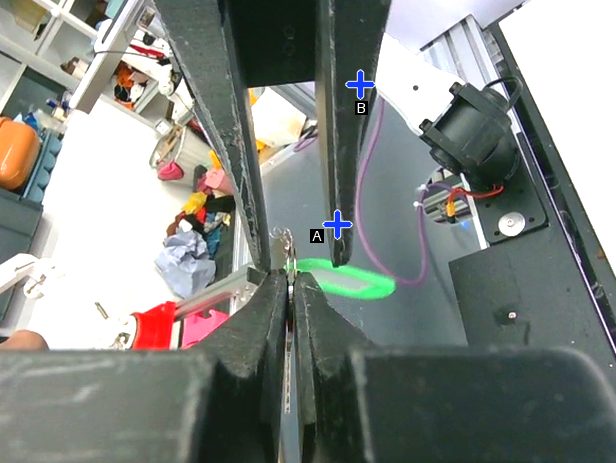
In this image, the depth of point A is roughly 0.4 feet.
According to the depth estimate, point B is 0.4 feet from the camera.
